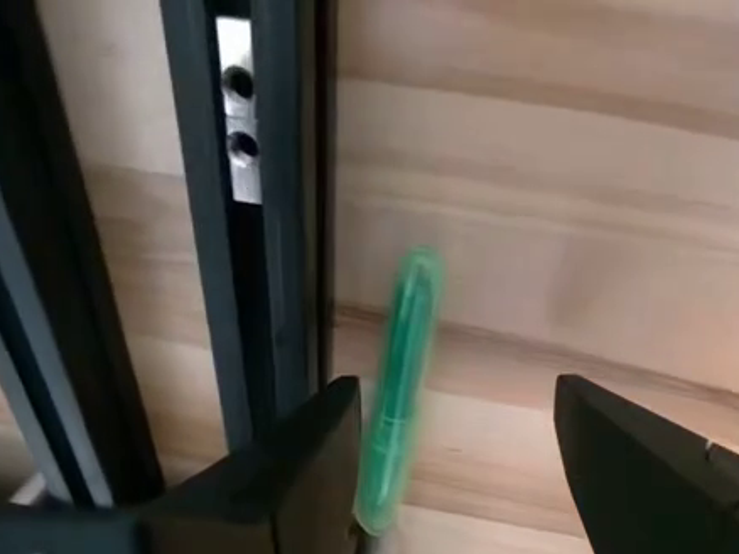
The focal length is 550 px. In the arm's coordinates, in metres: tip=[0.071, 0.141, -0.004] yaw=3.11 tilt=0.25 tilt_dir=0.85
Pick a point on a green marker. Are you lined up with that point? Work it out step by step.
Green marker: pixel (393, 392)
Spot straight below the gripper: (470, 352)
Gap right in the picture ≈ -0.016 m
Gap up in the picture ≈ -0.007 m
Picture right, in the arm's axes = (cos(yaw), sin(yaw)) = (cos(3.11), sin(3.11)) = (-1.000, 0.032)
Picture up, in the arm's axes = (-sin(yaw), cos(yaw)) = (-0.032, -1.000)
Move = gap right · picture right + gap up · picture up = -0.016 · (-1.000, 0.032) + (-0.007) · (-0.032, -1.000) = (0.016, 0.006) m
Goal = tip + move = (0.071, 0.141) + (0.016, 0.006) = (0.087, 0.147) m
Length of the move = √(0.016² + 0.006²) = 0.017 m
Lined up (within 0.02 m)? 0.017 < 0.02, so yes
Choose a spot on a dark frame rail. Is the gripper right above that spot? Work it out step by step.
Dark frame rail: pixel (264, 237)
Spot straight below the gripper: (470, 352)
Gap right in the picture ≈ -0.037 m
Gap up in the picture ≈ 0.033 m
Picture right, in the arm's axes = (cos(yaw), sin(yaw)) = (cos(3.11), sin(3.11)) = (-1.000, 0.032)
Picture up, in the arm's axes = (-sin(yaw), cos(yaw)) = (-0.032, -1.000)
Move = gap right · picture right + gap up · picture up = -0.037 · (-1.000, 0.032) + 0.033 · (-0.032, -1.000) = (0.036, -0.034) m
Goal = tip + move = (0.071, 0.141) + (0.036, -0.034) = (0.107, 0.107) m
Length of the move = √(0.036² + (-0.034)²) = 0.050 m
Lined up (within 0.02 m)? 0.050 ≥ 0.02, so no
